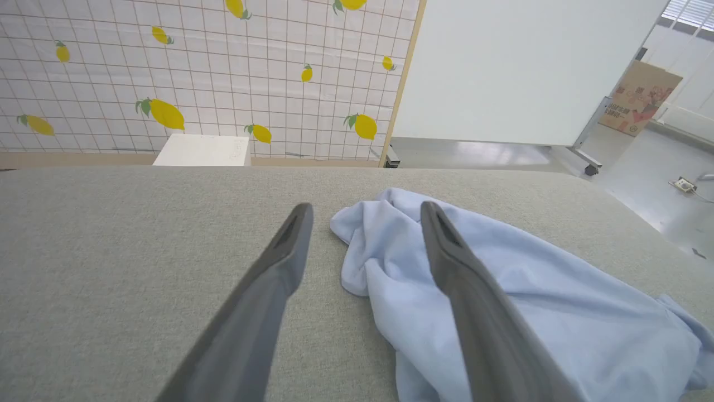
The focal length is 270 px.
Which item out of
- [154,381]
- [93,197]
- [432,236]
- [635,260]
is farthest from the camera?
[635,260]

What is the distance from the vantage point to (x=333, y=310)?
232 mm

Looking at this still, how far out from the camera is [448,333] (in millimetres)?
183

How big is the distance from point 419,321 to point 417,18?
804 millimetres

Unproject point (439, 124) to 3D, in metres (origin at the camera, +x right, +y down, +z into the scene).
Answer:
(0.364, -0.292, 1.201)

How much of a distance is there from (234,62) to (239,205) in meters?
0.566

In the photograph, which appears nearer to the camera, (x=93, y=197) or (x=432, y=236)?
(x=432, y=236)

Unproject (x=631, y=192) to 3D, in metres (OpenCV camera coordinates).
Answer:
(1.486, 0.014, 1.410)

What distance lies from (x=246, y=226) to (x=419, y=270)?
0.595 feet

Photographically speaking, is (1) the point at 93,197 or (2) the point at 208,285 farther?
(1) the point at 93,197

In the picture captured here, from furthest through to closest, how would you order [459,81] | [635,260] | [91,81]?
[459,81] > [91,81] > [635,260]

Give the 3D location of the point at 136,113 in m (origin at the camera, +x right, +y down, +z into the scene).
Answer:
(-0.612, -0.212, 0.734)

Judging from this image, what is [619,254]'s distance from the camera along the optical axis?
37.2 cm

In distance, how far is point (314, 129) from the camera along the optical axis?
88.5 cm

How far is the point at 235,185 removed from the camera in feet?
1.129

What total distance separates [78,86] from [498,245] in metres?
0.992

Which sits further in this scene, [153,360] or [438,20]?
[438,20]

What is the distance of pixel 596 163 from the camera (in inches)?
56.32

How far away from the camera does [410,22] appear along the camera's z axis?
74.6cm

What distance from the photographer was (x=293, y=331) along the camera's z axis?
0.213 meters

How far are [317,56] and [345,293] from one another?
69.1 centimetres

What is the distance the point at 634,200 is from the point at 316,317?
6.007 ft

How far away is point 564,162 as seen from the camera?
148.3 cm
